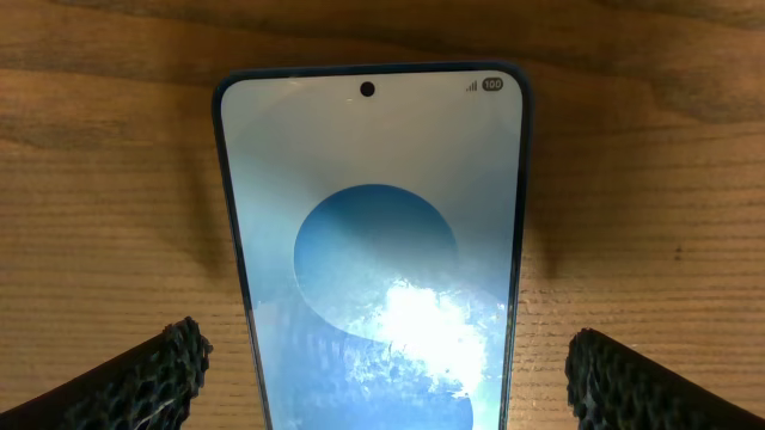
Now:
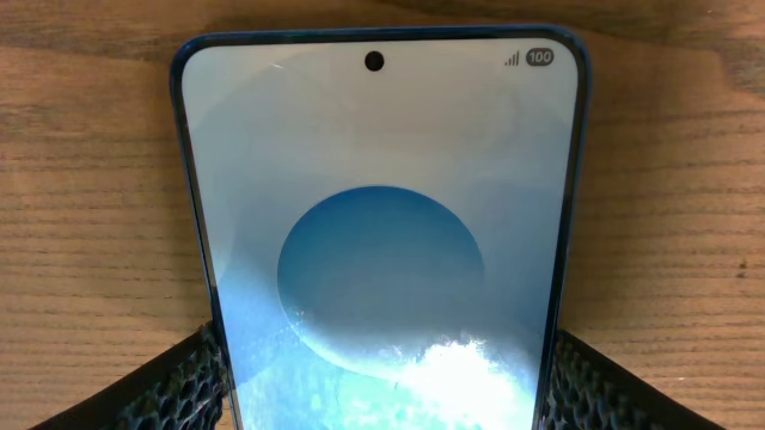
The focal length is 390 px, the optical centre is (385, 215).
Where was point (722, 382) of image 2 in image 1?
[667, 348]
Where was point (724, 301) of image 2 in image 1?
[666, 279]
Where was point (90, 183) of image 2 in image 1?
[153, 182]
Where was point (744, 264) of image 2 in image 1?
[679, 249]
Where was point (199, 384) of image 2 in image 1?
on the gripper
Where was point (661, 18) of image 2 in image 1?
[603, 55]
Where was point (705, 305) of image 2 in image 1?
[650, 283]
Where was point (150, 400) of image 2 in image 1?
on the gripper
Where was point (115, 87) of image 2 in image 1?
[178, 107]
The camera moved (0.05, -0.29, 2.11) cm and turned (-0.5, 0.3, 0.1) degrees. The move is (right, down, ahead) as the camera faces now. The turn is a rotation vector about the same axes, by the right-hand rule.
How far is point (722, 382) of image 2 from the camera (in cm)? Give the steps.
Same point in image 1: (667, 348)
Lens distortion: small
Without the rotation = (667, 348) rotated by (0.5, -0.3, -0.1) degrees = (663, 343)
Parallax in x = 663 - 722 = -59 px
Pixels from centre = 663 - 385 = 278 px
Depth = (focal length * move right - pixels from centre * move ahead) / parallax = (390 * 0.05 - 278 * 2.11) / (-59) = (19.5 - 586.58) / (-59) = -567.08 / (-59) = 9.6 cm
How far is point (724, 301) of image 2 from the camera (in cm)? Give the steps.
Same point in image 1: (666, 279)
Lens distortion: small
Without the rotation = (666, 279) rotated by (0.5, -0.3, -0.1) degrees = (663, 275)
Parallax in x = 663 - 724 = -61 px
Pixels from centre = 663 - 385 = 278 px
Depth = (focal length * move right - pixels from centre * move ahead) / parallax = (390 * 0.05 - 278 * 2.11) / (-61) = (19.5 - 586.58) / (-61) = -567.08 / (-61) = 9.3 cm
